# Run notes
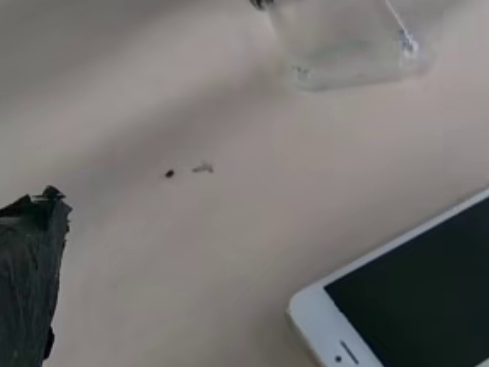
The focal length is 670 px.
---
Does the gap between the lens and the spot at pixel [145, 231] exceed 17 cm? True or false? True
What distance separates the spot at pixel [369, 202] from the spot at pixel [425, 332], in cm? It's about 5.7 cm.
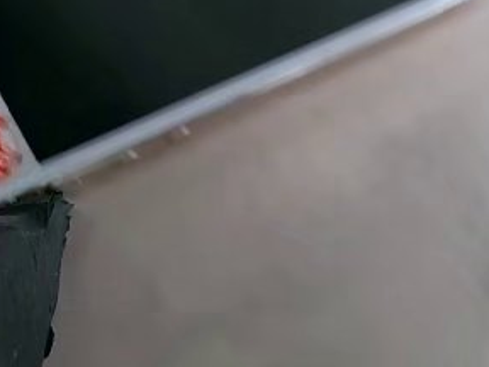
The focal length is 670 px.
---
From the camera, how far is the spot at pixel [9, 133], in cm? Around 10.3 cm.
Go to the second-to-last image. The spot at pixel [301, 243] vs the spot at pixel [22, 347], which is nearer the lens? The spot at pixel [22, 347] is the nearer one.
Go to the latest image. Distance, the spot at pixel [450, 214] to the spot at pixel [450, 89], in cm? roughly 2.8 cm
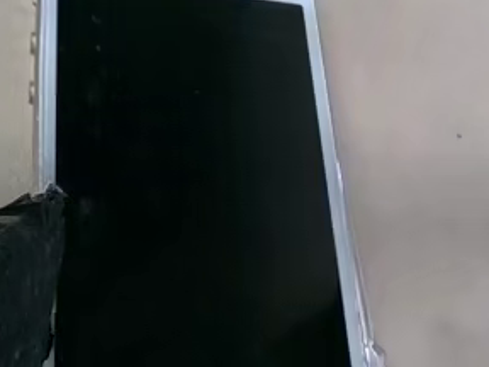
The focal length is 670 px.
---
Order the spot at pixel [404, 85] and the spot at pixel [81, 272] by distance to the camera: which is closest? I'd say the spot at pixel [81, 272].
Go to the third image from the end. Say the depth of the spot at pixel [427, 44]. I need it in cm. I'd say 31.6 cm.
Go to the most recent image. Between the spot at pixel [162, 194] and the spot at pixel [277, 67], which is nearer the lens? The spot at pixel [162, 194], by the look of it.
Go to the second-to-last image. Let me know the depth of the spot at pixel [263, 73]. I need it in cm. The depth is 12.0 cm.
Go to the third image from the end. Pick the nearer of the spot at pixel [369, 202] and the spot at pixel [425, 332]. the spot at pixel [425, 332]
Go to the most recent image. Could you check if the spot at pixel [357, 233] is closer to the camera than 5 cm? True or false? False
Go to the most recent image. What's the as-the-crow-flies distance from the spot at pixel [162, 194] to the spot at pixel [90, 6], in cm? Just about 3.9 cm.
